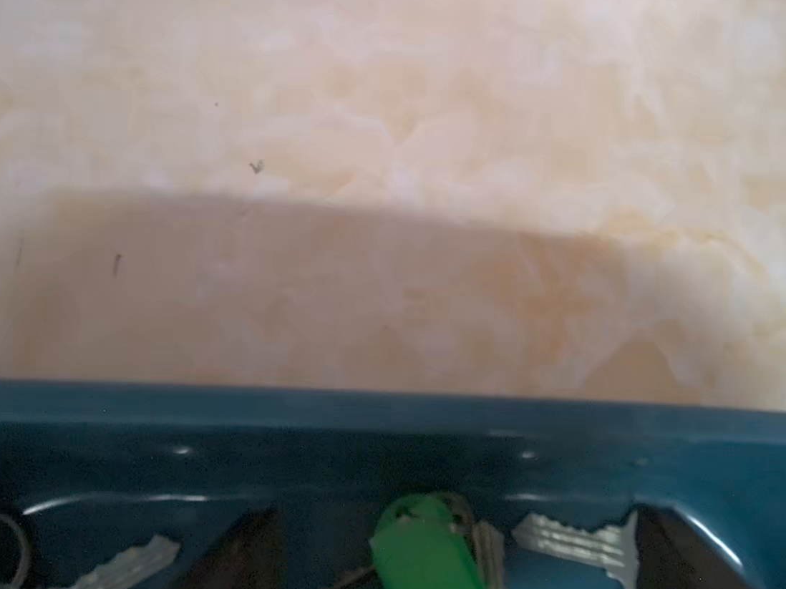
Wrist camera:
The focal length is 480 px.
The grey key near <603, 549> sits 6.5 centimeters from the gripper's fingertips.
